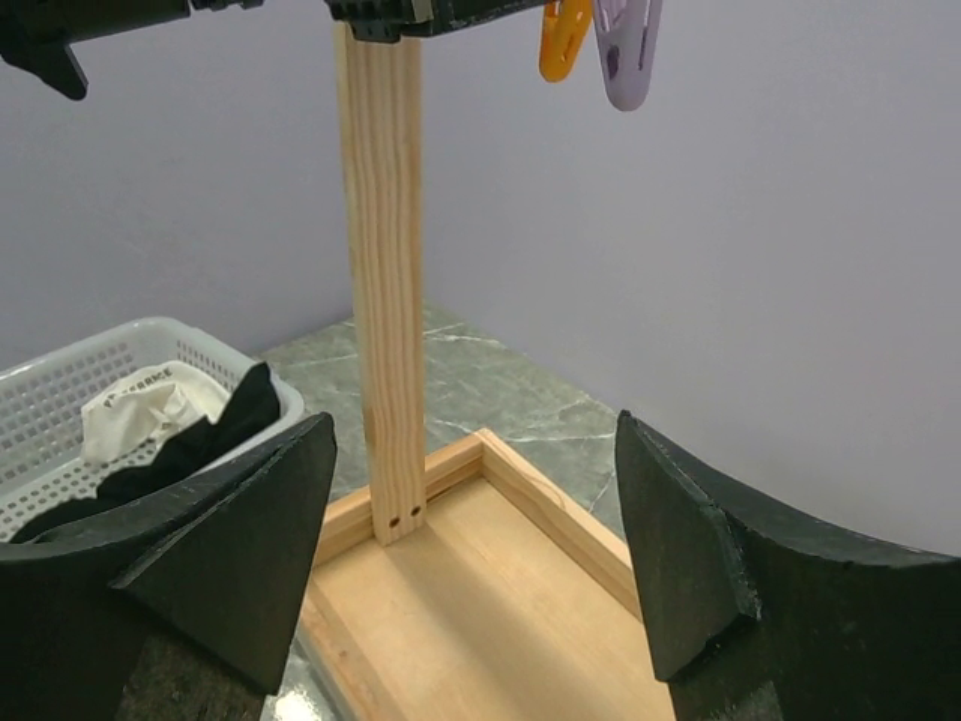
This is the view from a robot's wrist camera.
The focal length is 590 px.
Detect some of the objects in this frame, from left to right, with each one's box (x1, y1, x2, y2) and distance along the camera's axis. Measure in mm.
1. white plastic basket: [0, 317, 303, 542], 562 mm
2. black cloth: [11, 364, 281, 544], 524 mm
3. white cloth: [81, 360, 230, 464], 605 mm
4. wooden stand: [300, 26, 674, 721], 496 mm
5. purple plastic clip: [592, 0, 662, 111], 213 mm

